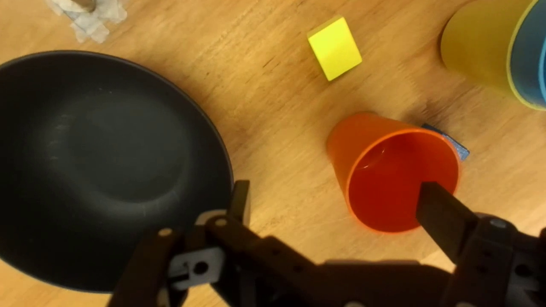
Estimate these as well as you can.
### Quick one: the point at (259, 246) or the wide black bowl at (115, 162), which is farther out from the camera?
the wide black bowl at (115, 162)

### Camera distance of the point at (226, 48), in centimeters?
23.8 cm

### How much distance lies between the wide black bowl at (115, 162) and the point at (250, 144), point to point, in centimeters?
11.2 cm

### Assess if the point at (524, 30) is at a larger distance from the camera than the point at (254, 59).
nope

